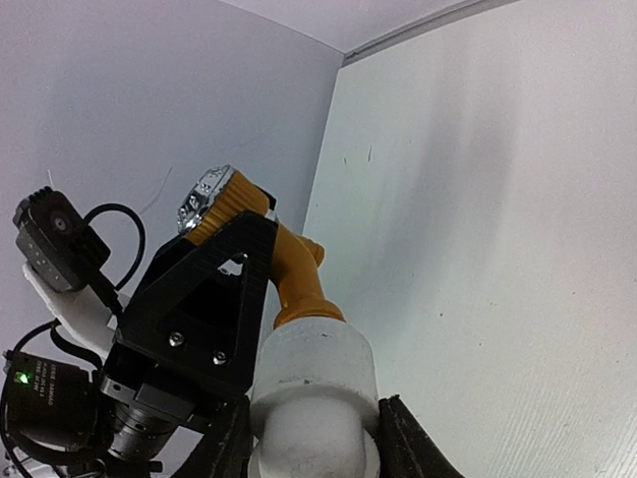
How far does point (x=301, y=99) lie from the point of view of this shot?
62.1 centimetres from the camera.

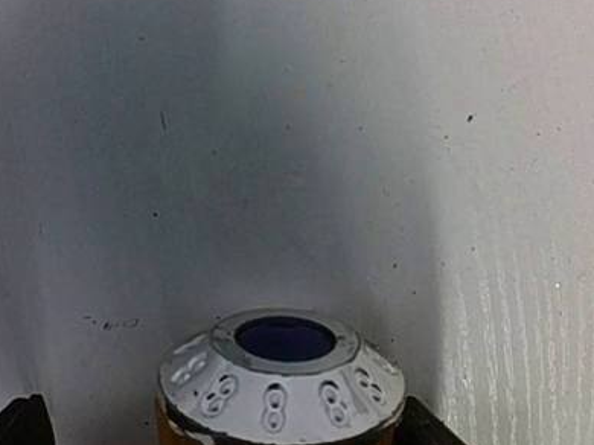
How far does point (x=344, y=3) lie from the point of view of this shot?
9.7 centimetres from the camera.

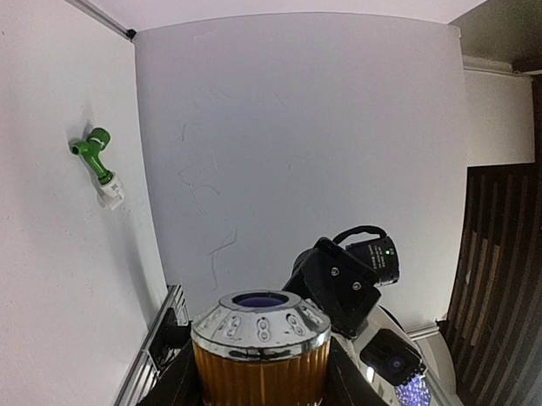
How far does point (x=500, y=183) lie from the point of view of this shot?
183.3 centimetres from the camera.

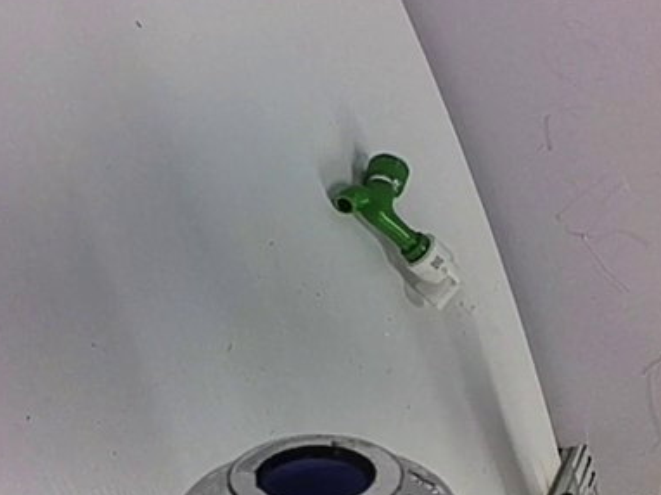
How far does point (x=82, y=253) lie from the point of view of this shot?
30.0 centimetres from the camera.

